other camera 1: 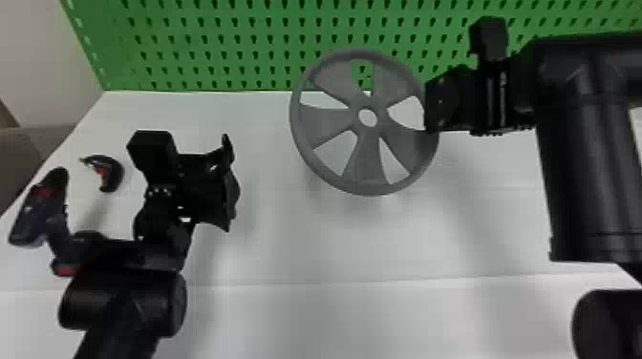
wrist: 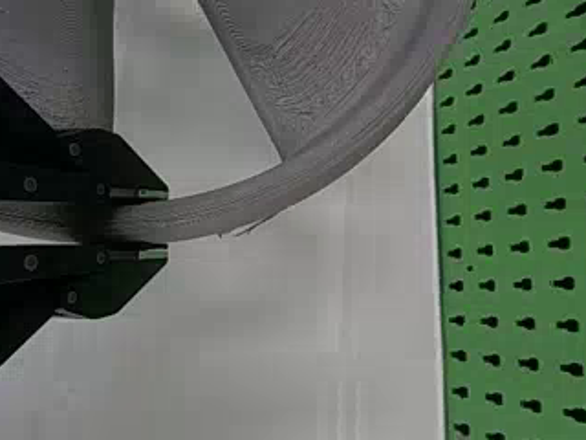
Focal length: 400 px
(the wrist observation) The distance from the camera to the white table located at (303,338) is 0.433 m.
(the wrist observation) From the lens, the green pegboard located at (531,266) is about 0.486 m away.
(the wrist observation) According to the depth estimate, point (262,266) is 0.419 m from the camera.
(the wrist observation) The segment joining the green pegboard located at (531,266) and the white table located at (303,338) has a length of 0.310 m.
